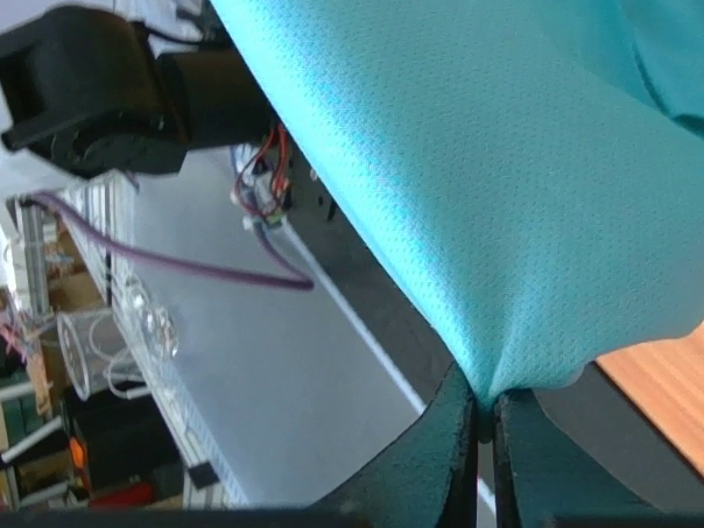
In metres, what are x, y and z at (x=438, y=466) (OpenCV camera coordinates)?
(0.010, 0.023, 0.085)

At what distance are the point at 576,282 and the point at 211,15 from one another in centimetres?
47.9

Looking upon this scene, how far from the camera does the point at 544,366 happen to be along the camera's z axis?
0.13 meters

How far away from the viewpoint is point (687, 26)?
0.23m

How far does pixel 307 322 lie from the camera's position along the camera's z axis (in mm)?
562

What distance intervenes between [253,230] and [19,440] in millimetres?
4563

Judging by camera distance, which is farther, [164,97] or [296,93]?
[164,97]

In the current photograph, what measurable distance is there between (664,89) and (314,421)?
423 millimetres

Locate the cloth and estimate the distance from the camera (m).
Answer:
(582,111), 0.150 m

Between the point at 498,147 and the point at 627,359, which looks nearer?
the point at 498,147

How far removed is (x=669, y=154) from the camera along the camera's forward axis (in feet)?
0.49

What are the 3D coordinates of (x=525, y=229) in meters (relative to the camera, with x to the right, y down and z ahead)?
(0.032, -0.006, 0.134)

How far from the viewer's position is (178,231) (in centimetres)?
76.7

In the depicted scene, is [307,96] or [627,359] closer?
[307,96]

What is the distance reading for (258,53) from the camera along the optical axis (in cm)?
15.4

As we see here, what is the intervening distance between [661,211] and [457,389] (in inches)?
2.32

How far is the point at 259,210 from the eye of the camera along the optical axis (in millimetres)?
564

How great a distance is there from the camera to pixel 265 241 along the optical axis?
1.890ft
